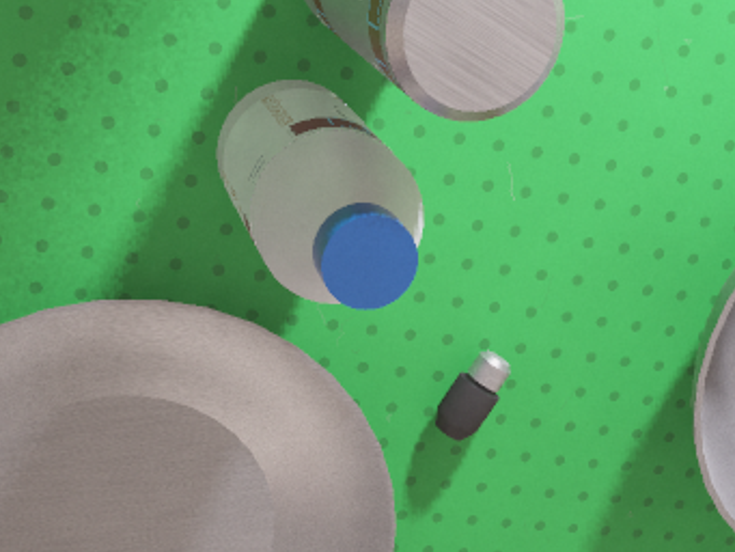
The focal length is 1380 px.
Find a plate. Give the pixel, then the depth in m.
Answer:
[108, 544], 0.565 m

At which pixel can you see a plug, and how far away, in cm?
(473, 397), 56.6 cm

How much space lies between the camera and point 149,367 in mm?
537

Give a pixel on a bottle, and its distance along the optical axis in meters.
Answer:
(322,195), 0.429 meters

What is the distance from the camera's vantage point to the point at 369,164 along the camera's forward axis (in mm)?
438

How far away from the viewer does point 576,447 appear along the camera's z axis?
60.9 cm

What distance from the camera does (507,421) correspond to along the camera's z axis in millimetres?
596

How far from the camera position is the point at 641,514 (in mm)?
631

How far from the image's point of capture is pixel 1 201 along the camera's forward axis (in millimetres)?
511

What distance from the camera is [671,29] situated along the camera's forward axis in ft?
1.809

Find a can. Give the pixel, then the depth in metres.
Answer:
(434, 1), 0.385 metres
